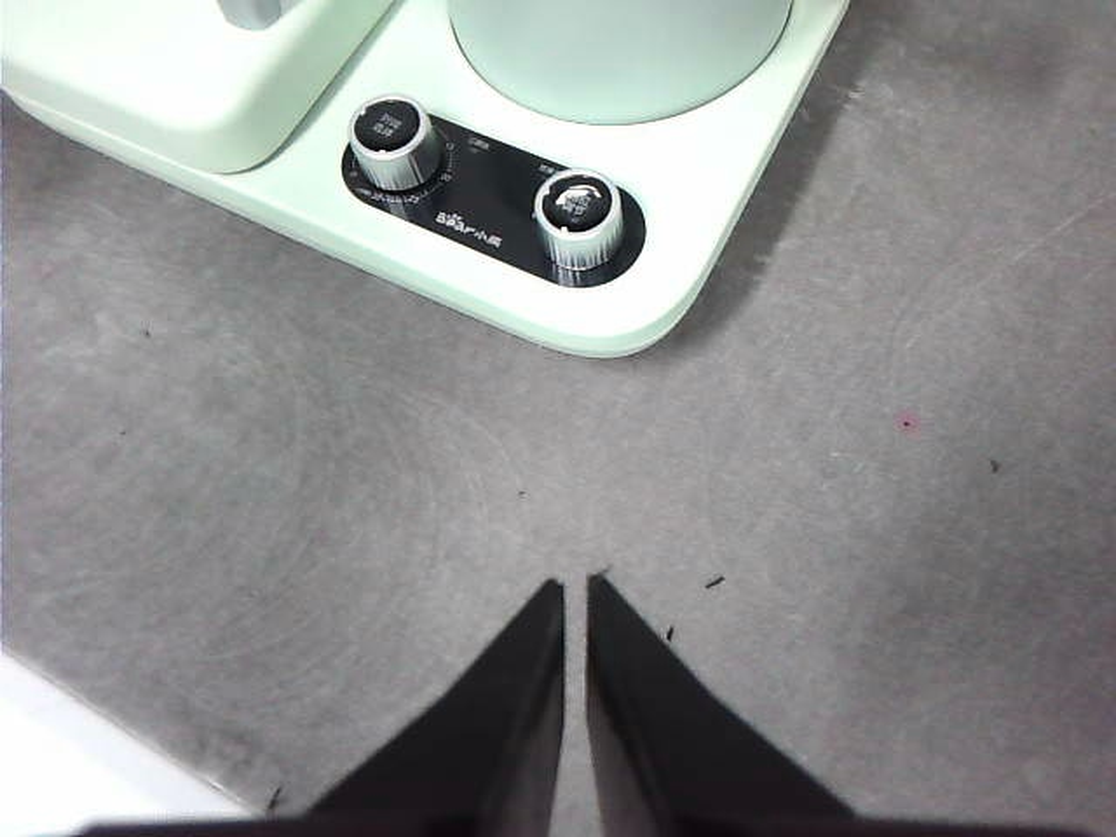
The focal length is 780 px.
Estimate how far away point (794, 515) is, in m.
0.32
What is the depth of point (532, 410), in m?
0.35
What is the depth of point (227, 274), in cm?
38.4
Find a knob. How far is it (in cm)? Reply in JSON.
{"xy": [393, 138], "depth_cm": 31.1}
